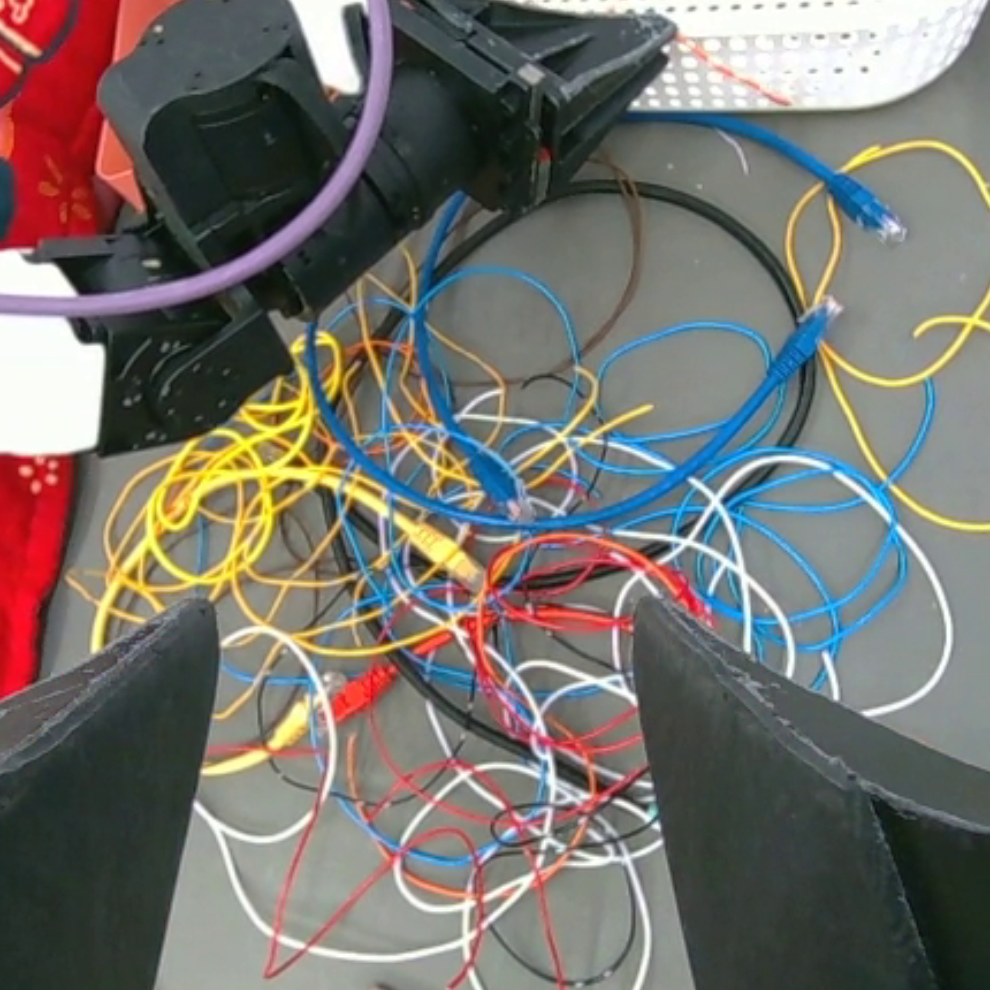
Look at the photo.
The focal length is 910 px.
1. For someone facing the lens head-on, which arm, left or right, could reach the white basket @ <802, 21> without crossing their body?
Left.
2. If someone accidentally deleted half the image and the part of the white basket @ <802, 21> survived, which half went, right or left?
Left.
